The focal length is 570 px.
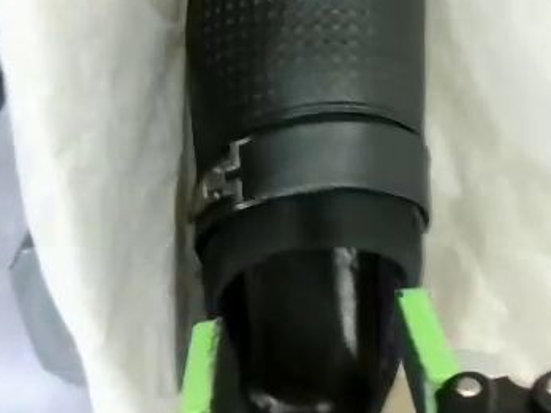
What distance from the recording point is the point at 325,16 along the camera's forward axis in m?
0.145

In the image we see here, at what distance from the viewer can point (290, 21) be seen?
14.5 centimetres

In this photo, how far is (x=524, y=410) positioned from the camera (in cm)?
9.3

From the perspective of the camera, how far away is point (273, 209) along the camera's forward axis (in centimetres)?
14.7

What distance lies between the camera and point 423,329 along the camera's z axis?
122 millimetres
